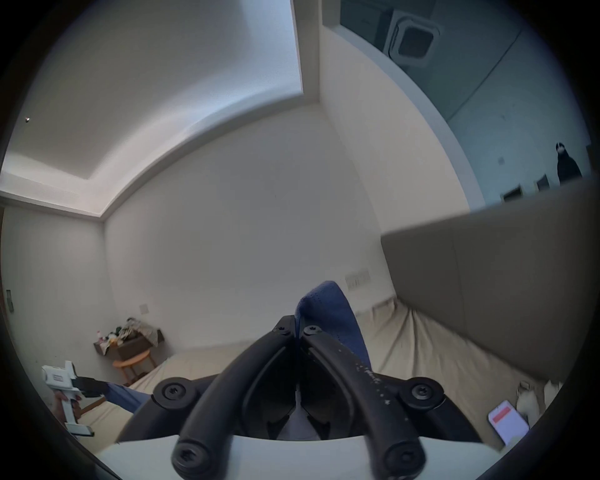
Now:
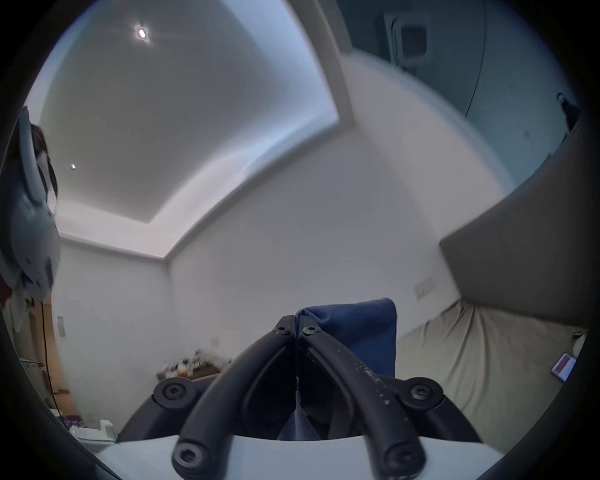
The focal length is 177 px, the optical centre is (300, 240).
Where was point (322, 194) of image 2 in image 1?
[264, 163]
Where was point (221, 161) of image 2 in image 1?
[168, 114]
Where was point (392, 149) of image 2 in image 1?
[350, 129]
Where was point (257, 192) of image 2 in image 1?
[198, 152]
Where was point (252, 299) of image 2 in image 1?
[177, 269]
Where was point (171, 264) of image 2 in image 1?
[107, 223]
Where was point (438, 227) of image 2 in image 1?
[383, 220]
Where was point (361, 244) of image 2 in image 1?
[294, 223]
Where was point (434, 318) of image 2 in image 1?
[364, 312]
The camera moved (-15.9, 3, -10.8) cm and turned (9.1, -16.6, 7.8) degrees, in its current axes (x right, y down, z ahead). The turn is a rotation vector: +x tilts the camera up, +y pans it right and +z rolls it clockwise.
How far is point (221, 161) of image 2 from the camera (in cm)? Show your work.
Match in image 1: (168, 114)
Lens distortion: too large to triangulate
Depth by eye ≈ 177.5 cm
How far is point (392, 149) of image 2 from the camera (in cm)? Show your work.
Match in image 1: (350, 129)
Lens distortion: too large to triangulate
Depth by eye ≈ 118.2 cm
